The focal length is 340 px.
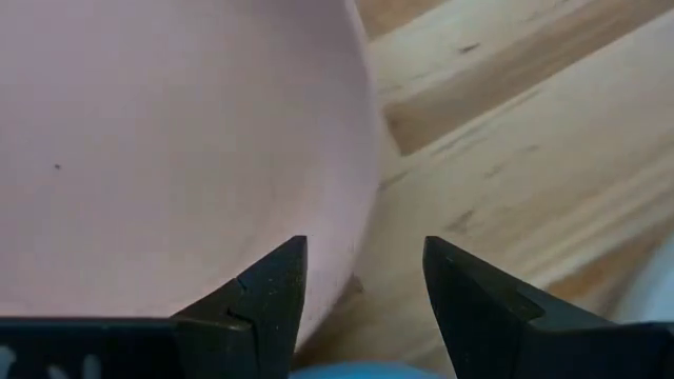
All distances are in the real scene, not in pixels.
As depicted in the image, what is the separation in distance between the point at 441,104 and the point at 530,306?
0.312 feet

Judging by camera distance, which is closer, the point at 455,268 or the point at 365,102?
the point at 455,268

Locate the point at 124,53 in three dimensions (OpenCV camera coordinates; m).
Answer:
(-0.076, -0.049, 0.120)

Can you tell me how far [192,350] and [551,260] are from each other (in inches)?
6.88

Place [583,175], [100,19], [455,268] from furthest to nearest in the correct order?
1. [583,175]
2. [100,19]
3. [455,268]

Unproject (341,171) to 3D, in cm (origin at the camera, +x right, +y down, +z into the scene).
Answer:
(0.1, -0.9, 14.0)

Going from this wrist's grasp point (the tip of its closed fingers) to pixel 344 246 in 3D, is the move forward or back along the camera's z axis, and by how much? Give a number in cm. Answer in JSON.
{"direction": "forward", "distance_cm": 3.8}

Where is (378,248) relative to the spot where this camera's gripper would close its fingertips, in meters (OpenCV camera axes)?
(0.007, 0.006, 0.040)

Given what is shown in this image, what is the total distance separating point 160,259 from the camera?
14.0cm

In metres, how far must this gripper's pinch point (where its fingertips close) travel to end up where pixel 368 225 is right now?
0.039

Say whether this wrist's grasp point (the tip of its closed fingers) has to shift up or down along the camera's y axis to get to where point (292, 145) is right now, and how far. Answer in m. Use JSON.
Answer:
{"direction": "up", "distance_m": 0.037}

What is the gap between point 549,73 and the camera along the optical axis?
0.141 meters

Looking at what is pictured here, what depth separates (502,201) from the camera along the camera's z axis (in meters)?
0.153

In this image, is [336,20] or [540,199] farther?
[540,199]

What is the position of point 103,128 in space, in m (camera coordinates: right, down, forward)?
(-0.087, -0.023, 0.125)

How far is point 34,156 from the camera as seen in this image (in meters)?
0.124

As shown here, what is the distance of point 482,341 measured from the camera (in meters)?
0.071

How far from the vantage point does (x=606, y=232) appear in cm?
16.3

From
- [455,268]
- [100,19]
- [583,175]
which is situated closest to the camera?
[455,268]

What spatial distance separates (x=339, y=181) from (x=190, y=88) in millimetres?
67

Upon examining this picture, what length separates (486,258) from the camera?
0.520 ft

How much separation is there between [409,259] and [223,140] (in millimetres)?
94

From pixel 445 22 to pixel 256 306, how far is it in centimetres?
12.4

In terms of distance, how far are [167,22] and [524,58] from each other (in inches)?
5.43

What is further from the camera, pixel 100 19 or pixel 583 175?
pixel 583 175

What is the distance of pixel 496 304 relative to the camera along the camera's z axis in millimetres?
66

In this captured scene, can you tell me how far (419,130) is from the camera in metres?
0.140
